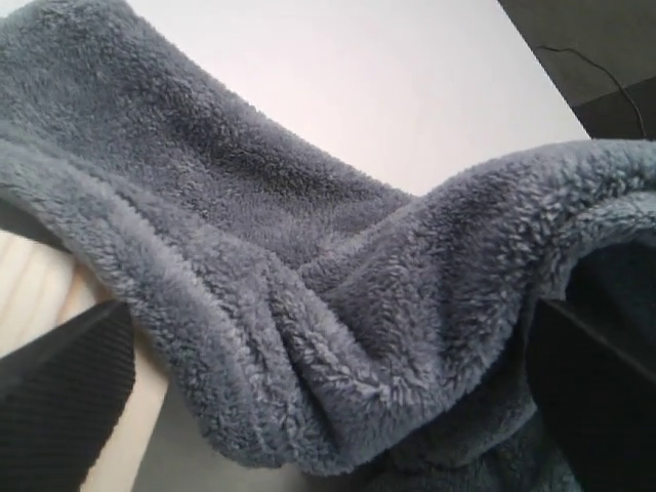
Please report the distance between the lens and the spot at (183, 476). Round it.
It's about 0.17 m away.

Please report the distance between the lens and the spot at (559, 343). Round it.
It's about 0.09 m away.

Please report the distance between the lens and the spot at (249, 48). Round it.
It's about 0.28 m away.

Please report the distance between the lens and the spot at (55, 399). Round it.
It's about 0.07 m away.

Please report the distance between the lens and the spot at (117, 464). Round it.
It's about 0.09 m away.

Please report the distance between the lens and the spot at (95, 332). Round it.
It's about 0.09 m away.

